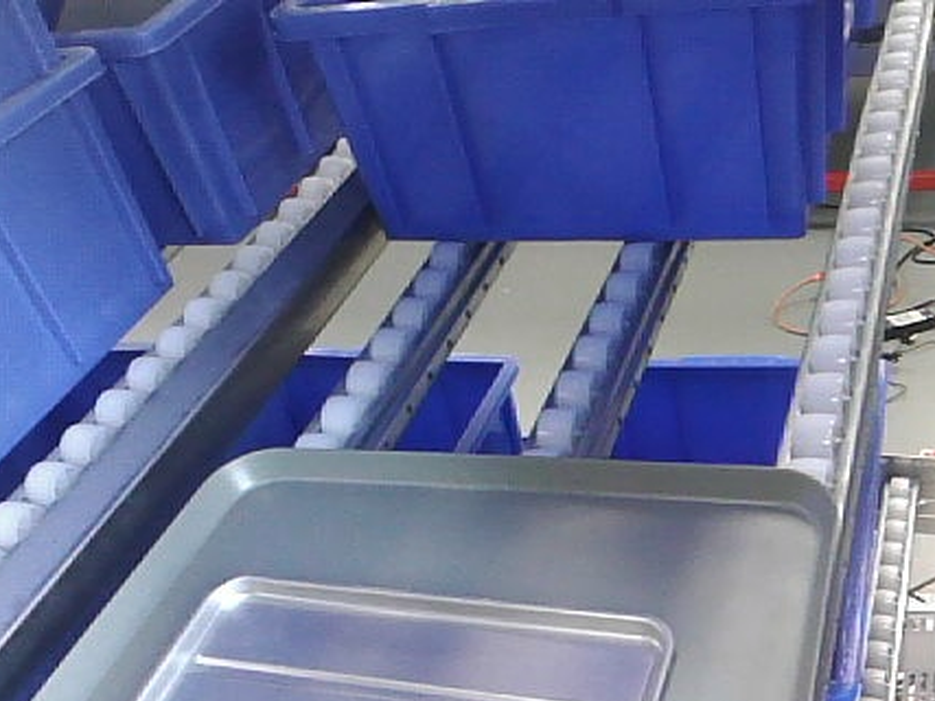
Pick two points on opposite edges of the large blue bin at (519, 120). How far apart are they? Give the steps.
Physical span ≈ 31.1 cm
Opposite edges: (344, 120), (824, 120)
Apparent span = 824 − 344 = 480 px
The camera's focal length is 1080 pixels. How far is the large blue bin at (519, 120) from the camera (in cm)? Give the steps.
Depth = focal length × physical span ÷ apparent span = 1080 × 31.1 ÷ 480 = 70.0 cm
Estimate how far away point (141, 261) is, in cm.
75.3
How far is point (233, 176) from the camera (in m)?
0.840
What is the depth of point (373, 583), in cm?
52.7
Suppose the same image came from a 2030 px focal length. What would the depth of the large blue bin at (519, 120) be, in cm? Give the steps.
Depth = focal length × physical span ÷ apparent span = 2030 × 31.1 ÷ 480 = 131.5 cm
